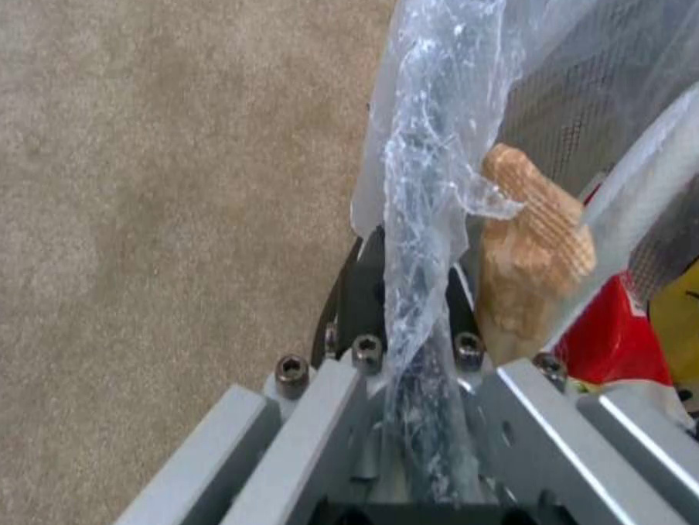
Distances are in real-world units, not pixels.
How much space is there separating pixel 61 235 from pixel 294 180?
24.2 centimetres

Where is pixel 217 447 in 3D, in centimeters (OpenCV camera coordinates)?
(-2.5, 2.7, 7.3)

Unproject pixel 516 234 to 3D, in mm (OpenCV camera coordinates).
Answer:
(63, -8, 140)

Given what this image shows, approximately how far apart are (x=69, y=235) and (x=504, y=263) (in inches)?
16.06

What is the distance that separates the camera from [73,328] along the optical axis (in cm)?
34.9

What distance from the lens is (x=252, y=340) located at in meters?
0.394

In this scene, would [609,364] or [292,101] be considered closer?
[609,364]

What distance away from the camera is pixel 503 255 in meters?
0.143

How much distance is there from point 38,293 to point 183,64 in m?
0.254

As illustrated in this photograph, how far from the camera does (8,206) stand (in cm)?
36.5

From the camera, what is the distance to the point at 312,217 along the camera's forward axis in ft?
1.507

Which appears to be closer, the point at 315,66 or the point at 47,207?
the point at 47,207

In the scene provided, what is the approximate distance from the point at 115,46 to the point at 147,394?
0.319 metres

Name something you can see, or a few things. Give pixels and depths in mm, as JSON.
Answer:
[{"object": "wooden stick", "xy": [530, 248], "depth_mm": 139}]

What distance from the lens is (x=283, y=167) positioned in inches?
18.44

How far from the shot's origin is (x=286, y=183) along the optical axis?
18.23 inches

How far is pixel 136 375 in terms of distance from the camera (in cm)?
35.2

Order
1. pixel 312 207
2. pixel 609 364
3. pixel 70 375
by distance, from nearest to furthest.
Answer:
1. pixel 609 364
2. pixel 70 375
3. pixel 312 207
